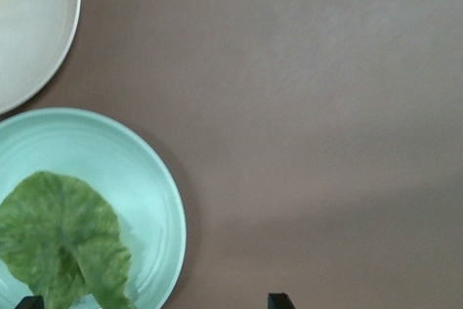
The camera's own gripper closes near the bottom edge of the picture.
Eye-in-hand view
<question>How far past the fingertips, in the pointing direction, is the lettuce @ (60, 253)? Give it in centimeters.</question>
<answer>13.7</answer>
<question>Looking down from my wrist, is the lettuce @ (60, 253) off to my left? Yes or no?</question>
<answer>Yes.</answer>
